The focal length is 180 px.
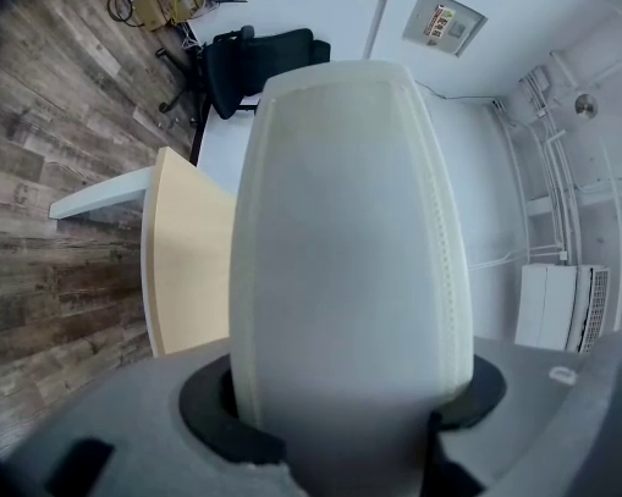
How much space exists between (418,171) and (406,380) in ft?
0.26

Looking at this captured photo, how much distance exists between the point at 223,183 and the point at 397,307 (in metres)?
1.54

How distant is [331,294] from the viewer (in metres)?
0.06

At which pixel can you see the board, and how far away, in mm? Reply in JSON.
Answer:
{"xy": [347, 211], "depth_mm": 64}

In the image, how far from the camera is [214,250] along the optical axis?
499mm

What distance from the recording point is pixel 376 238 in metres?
0.06

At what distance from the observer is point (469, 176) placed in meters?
1.25

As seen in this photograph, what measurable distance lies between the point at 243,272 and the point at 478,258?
6.226 feet

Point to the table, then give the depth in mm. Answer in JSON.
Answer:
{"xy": [183, 258], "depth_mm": 362}

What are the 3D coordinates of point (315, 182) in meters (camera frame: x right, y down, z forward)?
(0.001, -0.025, 0.067)

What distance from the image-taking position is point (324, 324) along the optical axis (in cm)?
6.3

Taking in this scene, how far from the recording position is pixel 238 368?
0.07 metres

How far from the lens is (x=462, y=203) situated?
1.26 m

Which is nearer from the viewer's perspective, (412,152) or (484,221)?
(412,152)

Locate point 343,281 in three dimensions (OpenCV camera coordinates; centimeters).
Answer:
(1.1, 1.2, 6.2)

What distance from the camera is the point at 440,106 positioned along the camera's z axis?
1.29 metres

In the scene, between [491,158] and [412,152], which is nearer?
[412,152]

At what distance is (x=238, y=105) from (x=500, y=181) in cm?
252.3
